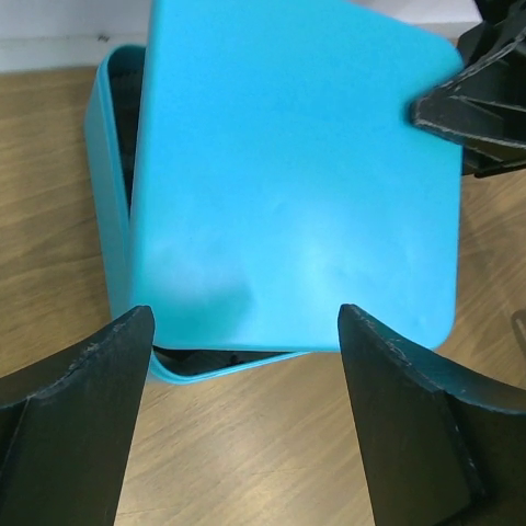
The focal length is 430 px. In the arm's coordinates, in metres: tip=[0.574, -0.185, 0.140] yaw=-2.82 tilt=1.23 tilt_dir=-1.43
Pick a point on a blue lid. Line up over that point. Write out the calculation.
Blue lid: pixel (293, 199)
Going straight down, the gripper lands at: (197, 333)
Offset right in the image ≈ 0.042 m
Offset up in the image ≈ 0.065 m
Image right, in the arm's axes = (cos(yaw), sin(yaw)) = (cos(-2.82), sin(-2.82)) = (-0.949, -0.316)
Image up, in the arm's axes = (-sin(yaw), cos(yaw)) = (0.316, -0.949)
Move = offset right × image right + offset up × image up = 0.042 × (-0.949, -0.316) + 0.065 × (0.316, -0.949) = (-0.019, -0.075) m
Target = tip + move = (0.574, -0.185) + (-0.019, -0.075) = (0.555, -0.260) m
Distance to move = √((-0.019)² + (-0.075)²) = 0.077 m
Lined up before the move (within 0.02 m)? 0.077 ≥ 0.02, so no
